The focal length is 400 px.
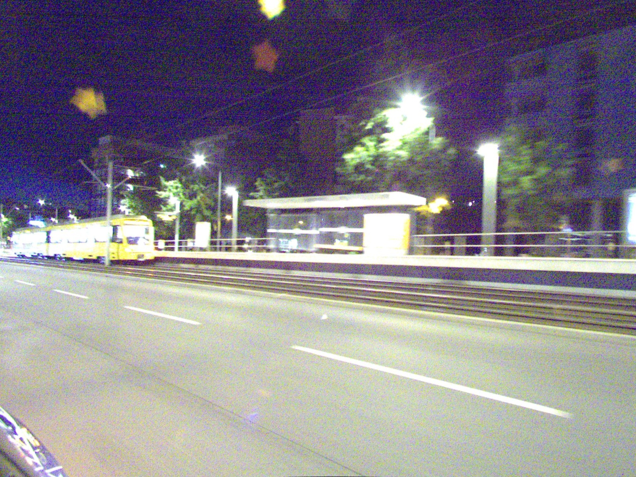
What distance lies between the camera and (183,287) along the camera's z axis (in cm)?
1399

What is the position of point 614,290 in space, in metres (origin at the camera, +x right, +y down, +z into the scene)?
(8.86, 1.51, 11.47)

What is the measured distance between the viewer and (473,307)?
933 centimetres

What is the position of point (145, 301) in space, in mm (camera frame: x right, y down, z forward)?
(-4693, 1654, 11037)

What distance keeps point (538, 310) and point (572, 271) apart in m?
4.24

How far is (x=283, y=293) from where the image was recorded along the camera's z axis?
12.0 metres

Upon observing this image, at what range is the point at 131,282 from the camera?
1689cm

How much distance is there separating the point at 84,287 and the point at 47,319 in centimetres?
725

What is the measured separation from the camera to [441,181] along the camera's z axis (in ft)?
105

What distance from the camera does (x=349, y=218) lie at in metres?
61.3

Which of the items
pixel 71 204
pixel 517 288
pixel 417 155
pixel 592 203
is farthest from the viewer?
pixel 71 204

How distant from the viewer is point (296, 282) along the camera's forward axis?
1686cm

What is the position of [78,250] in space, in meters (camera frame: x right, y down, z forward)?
(-20.64, 1.01, 35.27)

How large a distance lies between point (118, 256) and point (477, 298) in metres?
26.3

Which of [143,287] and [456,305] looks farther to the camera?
[143,287]

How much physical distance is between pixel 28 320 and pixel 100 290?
5854mm

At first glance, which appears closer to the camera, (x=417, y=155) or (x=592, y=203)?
(x=417, y=155)

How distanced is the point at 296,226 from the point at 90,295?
2848cm

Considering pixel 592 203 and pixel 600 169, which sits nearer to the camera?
pixel 600 169

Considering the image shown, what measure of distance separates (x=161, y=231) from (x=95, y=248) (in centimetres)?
4009

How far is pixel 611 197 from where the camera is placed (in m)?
32.7

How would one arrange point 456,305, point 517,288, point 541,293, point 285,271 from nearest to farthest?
point 456,305, point 541,293, point 517,288, point 285,271

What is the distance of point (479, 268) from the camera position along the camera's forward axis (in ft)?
44.6
